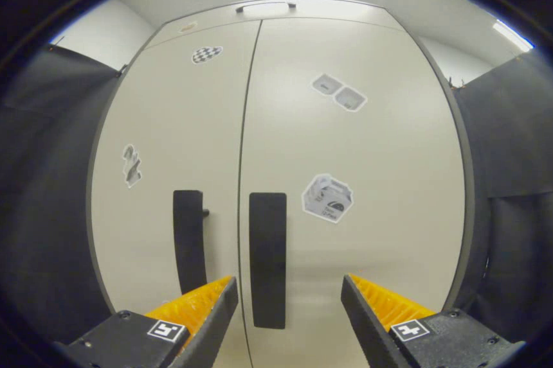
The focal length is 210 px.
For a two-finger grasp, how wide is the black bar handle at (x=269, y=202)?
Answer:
3.0 centimetres
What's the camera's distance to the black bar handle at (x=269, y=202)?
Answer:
16.5 centimetres
